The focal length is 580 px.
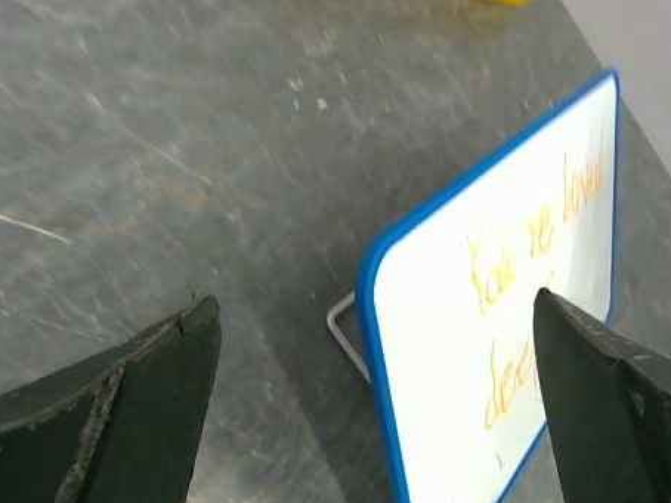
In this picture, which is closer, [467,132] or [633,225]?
[467,132]

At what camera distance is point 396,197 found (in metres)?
0.436

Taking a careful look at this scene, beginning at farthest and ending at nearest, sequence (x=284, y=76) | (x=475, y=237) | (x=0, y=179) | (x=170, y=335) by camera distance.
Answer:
(x=284, y=76), (x=0, y=179), (x=475, y=237), (x=170, y=335)

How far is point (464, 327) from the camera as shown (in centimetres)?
26.8

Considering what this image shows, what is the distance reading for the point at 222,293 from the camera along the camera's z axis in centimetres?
33.2

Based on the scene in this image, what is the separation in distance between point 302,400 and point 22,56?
0.245 meters

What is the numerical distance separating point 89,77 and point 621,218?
20.68 inches

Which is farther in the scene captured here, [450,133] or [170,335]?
[450,133]

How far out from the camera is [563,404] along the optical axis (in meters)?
0.124

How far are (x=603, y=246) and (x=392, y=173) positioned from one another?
6.76 inches

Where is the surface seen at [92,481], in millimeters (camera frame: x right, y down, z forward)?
(-39, 37, 96)

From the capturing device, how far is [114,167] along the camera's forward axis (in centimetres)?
33.0

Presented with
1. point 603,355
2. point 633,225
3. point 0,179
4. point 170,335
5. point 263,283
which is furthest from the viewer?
point 633,225

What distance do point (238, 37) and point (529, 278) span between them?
0.870ft

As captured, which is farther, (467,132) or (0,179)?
(467,132)

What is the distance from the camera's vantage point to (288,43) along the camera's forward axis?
44.4 centimetres

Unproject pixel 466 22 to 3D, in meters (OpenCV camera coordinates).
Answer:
(0.139, -0.242, 0.598)

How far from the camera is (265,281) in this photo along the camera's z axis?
350 mm

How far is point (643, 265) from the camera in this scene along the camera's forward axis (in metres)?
0.588

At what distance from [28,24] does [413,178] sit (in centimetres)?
27.2

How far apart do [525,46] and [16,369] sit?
1.965 feet

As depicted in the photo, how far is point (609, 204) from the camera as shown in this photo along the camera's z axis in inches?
16.59

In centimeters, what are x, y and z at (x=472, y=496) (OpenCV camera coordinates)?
(7.3, 13.1, 30.7)
